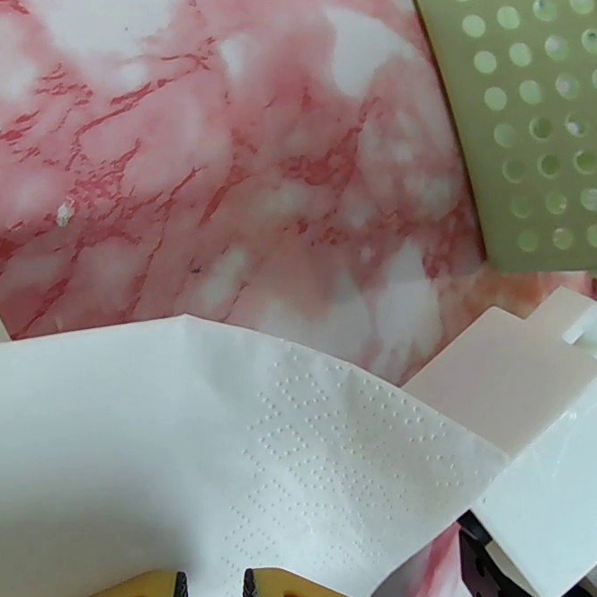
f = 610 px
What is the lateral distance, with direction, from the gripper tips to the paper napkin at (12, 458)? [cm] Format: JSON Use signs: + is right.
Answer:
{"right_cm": -2.0}
